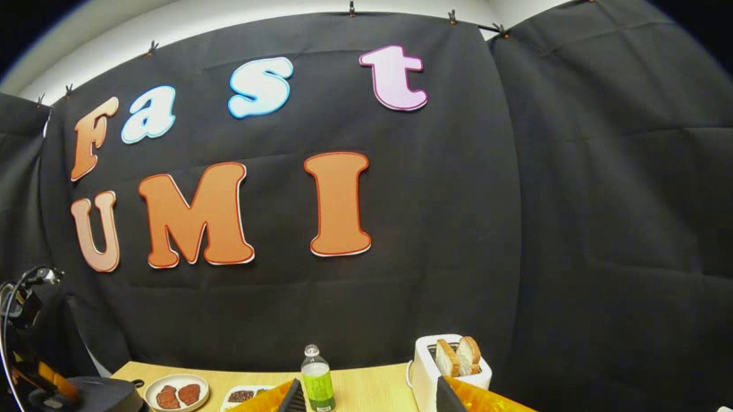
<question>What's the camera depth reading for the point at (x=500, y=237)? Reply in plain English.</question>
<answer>The distance between the lens and the point at (x=500, y=237) is 81.7 centimeters.</answer>
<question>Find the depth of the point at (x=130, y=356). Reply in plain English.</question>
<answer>Looking through the camera, the point at (x=130, y=356) is about 63.1 centimeters away.</answer>
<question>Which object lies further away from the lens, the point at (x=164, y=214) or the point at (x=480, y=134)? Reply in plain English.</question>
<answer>Of the point at (x=164, y=214) and the point at (x=480, y=134), the camera is farther from the point at (x=480, y=134).</answer>
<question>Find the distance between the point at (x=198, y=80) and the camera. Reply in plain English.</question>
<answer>The camera depth at the point at (x=198, y=80) is 68.7 centimeters.</answer>
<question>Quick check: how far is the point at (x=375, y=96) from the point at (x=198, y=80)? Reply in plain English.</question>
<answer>The straight-line distance between the point at (x=375, y=96) and the point at (x=198, y=80) is 54.4 centimeters.</answer>
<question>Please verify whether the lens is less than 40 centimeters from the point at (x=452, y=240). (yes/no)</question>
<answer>No</answer>
